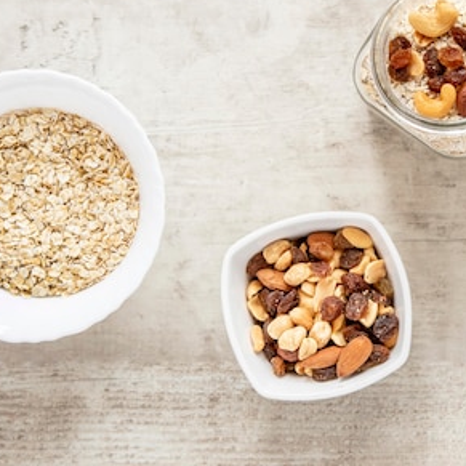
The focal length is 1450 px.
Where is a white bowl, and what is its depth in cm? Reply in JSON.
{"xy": [244, 319], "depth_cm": 76.9}
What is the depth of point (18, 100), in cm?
76.9
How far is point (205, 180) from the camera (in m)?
0.813
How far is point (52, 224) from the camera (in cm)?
77.2
